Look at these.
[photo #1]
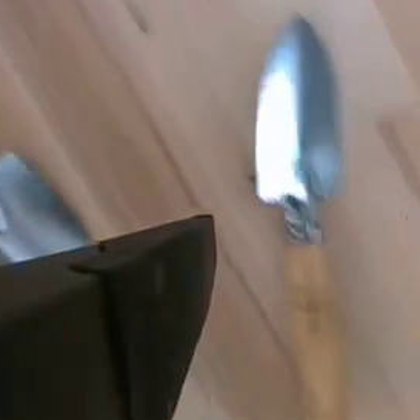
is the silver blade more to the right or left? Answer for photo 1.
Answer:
right
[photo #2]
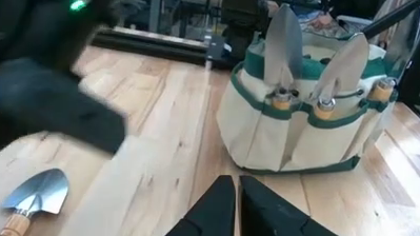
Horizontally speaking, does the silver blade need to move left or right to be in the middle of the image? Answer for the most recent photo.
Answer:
right
